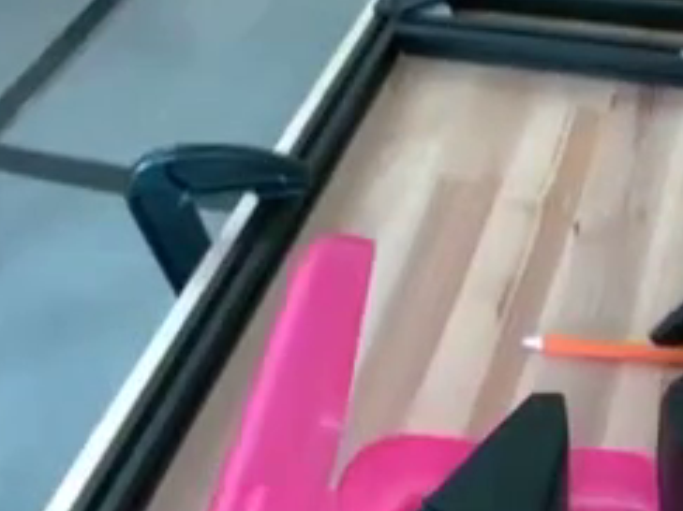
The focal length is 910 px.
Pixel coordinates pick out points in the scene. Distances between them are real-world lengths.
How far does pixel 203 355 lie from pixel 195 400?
0.070 feet

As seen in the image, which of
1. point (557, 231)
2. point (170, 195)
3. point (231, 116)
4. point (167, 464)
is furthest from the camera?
point (231, 116)

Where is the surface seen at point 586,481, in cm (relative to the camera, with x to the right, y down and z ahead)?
(9.9, 9.3, 35.9)

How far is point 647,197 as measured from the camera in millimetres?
471

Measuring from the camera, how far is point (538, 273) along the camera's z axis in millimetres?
454

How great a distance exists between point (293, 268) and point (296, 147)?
0.07 m

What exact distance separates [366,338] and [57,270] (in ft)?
4.68

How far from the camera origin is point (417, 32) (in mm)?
584

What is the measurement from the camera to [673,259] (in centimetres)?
44.0

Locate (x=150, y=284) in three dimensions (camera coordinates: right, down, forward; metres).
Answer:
(-0.323, 0.054, 1.705)

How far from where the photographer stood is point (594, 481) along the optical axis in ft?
1.18

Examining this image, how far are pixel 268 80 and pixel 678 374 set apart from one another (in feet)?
5.59

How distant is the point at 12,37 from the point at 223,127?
2.226 ft

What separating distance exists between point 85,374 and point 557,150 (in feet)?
4.06

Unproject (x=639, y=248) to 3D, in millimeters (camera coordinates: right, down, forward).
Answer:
(152, -4, 450)

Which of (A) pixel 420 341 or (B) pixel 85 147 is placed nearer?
(A) pixel 420 341

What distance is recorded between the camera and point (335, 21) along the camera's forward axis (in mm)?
2108

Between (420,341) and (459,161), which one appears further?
(459,161)

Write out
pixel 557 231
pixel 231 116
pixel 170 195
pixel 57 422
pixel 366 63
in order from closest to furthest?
pixel 557 231 < pixel 170 195 < pixel 366 63 < pixel 57 422 < pixel 231 116

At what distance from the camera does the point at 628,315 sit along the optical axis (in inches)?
16.71

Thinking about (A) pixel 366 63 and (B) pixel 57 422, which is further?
(B) pixel 57 422

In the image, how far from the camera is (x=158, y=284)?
169.6 centimetres

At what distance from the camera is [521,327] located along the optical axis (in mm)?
435
